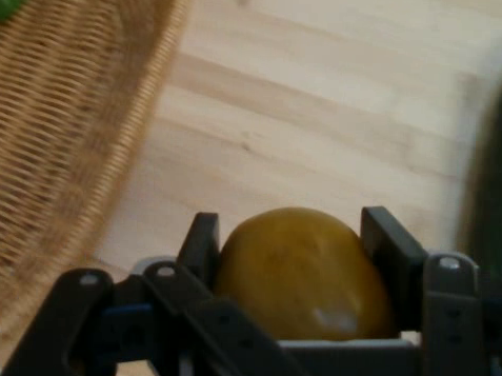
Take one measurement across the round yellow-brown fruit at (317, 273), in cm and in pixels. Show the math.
Actual size ≈ 4.0 cm
Edges: (217, 273), (378, 273)
Apparent size = 378 - 217 = 161 px
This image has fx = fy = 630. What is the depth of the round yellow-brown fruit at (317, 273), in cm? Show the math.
Depth = focal length · actual size / apparent size = 630 · 4.0 / 161 = 15.7 cm
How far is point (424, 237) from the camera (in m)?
0.35
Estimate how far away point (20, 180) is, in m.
0.37
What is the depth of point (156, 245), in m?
0.35
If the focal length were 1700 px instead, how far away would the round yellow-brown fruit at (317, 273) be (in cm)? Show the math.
Depth = focal length · actual size / apparent size = 1700 · 4.0 / 161 = 42.2 cm
